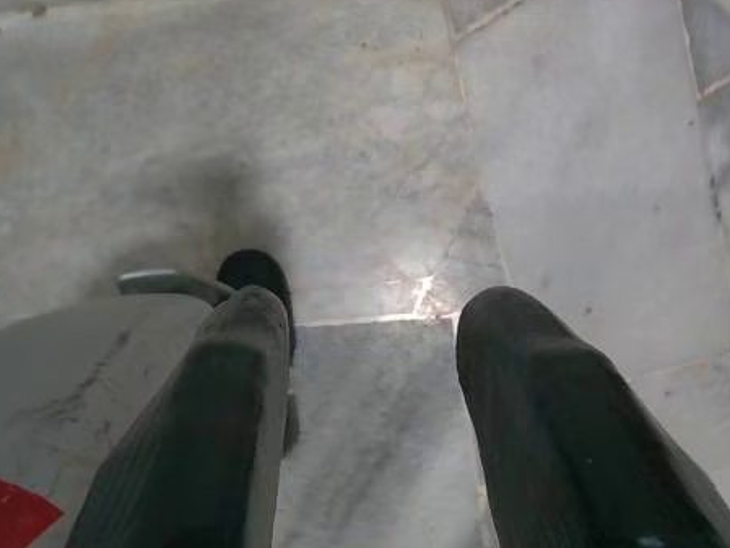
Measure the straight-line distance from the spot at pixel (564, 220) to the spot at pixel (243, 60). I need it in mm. about 342mm
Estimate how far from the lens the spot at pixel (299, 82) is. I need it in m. about 0.625m
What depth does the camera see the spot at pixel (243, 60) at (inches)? about 24.5in
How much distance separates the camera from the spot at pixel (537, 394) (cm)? about 7.1cm
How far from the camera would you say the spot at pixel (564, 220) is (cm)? about 63.8cm
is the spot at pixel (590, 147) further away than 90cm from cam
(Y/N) N
